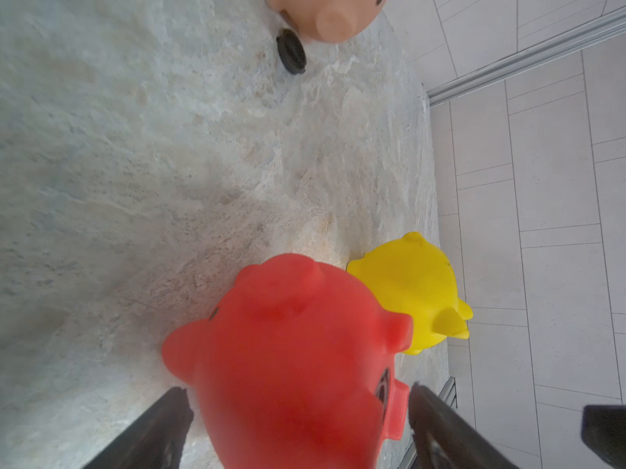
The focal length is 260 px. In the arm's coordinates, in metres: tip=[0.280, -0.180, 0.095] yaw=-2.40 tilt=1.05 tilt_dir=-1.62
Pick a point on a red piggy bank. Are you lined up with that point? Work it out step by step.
Red piggy bank: at (285, 362)
Spot straight below the gripper: (300, 394)
Error right in the image ≈ -0.004 m
Error up in the image ≈ 0.010 m
Image right, in the arm's axes = (cos(yaw), sin(yaw)) = (cos(-2.40), sin(-2.40)) = (-0.737, -0.675)
Image up, in the arm's axes = (-sin(yaw), cos(yaw)) = (0.675, -0.737)
Move = error right · image right + error up · image up = -0.004 · (-0.737, -0.675) + 0.010 · (0.675, -0.737) = (0.010, -0.005) m
Goal = tip + move = (0.280, -0.180) + (0.010, -0.005) = (0.290, -0.185) m
Length of the move = √(0.010² + (-0.005)²) = 0.011 m
Lined up (within 0.02 m)? 0.011 < 0.02, so yes
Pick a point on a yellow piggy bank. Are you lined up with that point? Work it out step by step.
Yellow piggy bank: at (404, 271)
Spot straight below the gripper: (300, 394)
Error right in the image ≈ 0.193 m
Error up in the image ≈ 0.059 m
Image right, in the arm's axes = (cos(yaw), sin(yaw)) = (cos(-2.40), sin(-2.40)) = (-0.737, -0.675)
Image up, in the arm's axes = (-sin(yaw), cos(yaw)) = (0.675, -0.737)
Move = error right · image right + error up · image up = 0.193 · (-0.737, -0.675) + 0.059 · (0.675, -0.737) = (-0.102, -0.174) m
Goal = tip + move = (0.280, -0.180) + (-0.102, -0.174) = (0.178, -0.354) m
Length of the move = √((-0.102)² + (-0.174)²) = 0.202 m
Lined up (within 0.02 m)? 0.202 ≥ 0.02, so no
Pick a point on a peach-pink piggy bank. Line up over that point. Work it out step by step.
Peach-pink piggy bank: at (324, 20)
Spot straight below the gripper: (300, 394)
Error right in the image ≈ 0.066 m
Error up in the image ≈ 0.236 m
Image right, in the arm's axes = (cos(yaw), sin(yaw)) = (cos(-2.40), sin(-2.40)) = (-0.737, -0.675)
Image up, in the arm's axes = (-sin(yaw), cos(yaw)) = (0.675, -0.737)
Move = error right · image right + error up · image up = 0.066 · (-0.737, -0.675) + 0.236 · (0.675, -0.737) = (0.111, -0.218) m
Goal = tip + move = (0.280, -0.180) + (0.111, -0.218) = (0.391, -0.398) m
Length of the move = √(0.111² + (-0.218)²) = 0.245 m
Lined up before the move (within 0.02 m)? 0.245 ≥ 0.02, so no
